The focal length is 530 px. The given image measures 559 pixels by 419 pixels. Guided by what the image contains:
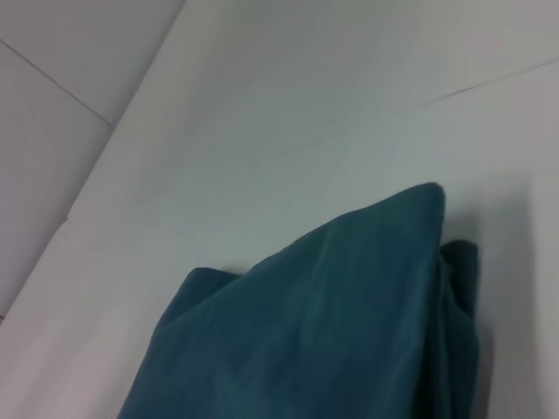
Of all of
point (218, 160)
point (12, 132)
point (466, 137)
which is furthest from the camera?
point (12, 132)

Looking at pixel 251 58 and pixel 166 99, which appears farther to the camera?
pixel 166 99

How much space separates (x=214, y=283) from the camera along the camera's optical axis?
450 mm

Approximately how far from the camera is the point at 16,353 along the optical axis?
71.0 cm

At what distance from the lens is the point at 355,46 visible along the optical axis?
21.15 inches

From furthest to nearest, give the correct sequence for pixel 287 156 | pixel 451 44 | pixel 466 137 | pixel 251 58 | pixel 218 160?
1. pixel 251 58
2. pixel 218 160
3. pixel 287 156
4. pixel 451 44
5. pixel 466 137

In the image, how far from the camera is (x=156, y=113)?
87.7 centimetres

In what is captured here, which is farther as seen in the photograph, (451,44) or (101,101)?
(101,101)

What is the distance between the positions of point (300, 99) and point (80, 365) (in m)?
0.363

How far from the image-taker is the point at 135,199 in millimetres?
729

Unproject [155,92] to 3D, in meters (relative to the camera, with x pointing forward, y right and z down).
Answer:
(0.945, -0.228, -0.214)

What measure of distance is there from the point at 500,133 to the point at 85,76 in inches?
32.86

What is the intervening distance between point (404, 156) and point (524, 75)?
3.71 inches

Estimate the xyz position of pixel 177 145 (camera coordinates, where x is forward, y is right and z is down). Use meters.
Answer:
(0.733, -0.148, -0.093)

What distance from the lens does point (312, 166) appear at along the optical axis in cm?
46.9

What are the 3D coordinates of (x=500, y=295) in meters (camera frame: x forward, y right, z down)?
(0.281, 0.113, 0.044)

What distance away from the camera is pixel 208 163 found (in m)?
0.624

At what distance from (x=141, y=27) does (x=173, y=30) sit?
65 millimetres

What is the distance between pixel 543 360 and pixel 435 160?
0.527ft

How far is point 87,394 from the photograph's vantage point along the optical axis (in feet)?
1.703

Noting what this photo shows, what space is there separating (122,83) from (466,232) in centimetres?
87.2

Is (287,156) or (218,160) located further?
(218,160)

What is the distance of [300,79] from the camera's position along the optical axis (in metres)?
0.580
